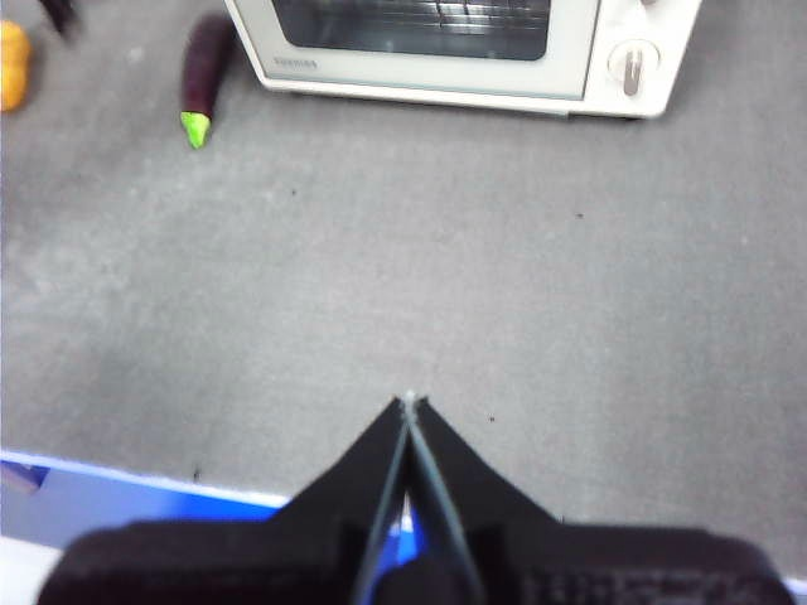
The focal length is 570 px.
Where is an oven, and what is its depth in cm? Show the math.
Location: (416, 78)
Edge pixels: (249, 59), (682, 59)
Size in the image = 682 − 249 = 433 px
True size ≈ 36.1 cm
Distance = focal length × true size ÷ size in the image = 570 × 36.1 ÷ 433 = 47.5 cm
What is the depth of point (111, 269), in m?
0.485
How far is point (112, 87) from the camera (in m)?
0.597
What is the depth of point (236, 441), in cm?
40.2
